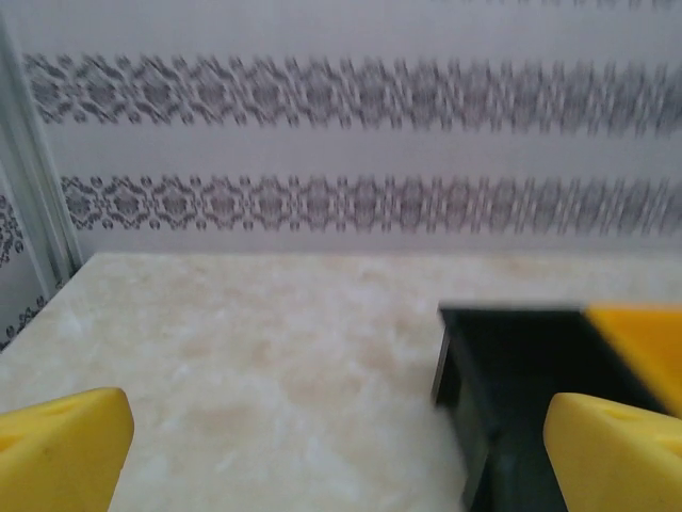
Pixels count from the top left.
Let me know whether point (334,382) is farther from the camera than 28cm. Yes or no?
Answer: yes
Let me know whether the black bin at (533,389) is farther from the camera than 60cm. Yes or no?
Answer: no
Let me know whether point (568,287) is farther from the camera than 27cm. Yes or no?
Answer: yes
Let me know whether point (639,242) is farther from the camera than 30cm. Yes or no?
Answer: yes
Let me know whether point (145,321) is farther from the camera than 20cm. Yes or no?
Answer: yes
